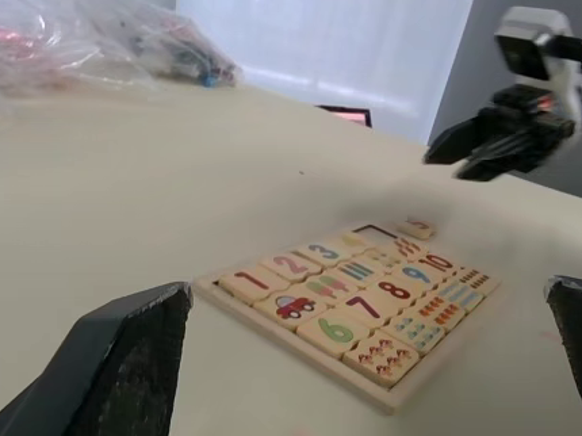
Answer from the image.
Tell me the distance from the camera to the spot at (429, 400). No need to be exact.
approximately 24 centimeters
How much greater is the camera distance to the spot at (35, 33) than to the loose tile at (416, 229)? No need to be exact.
approximately 9 centimeters
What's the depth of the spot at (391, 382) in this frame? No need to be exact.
approximately 24 centimeters
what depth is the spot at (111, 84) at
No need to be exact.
approximately 62 centimeters
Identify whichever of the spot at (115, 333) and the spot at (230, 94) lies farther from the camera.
the spot at (230, 94)
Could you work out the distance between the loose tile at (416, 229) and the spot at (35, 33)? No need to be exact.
approximately 42 centimeters
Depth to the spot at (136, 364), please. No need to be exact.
approximately 8 centimeters
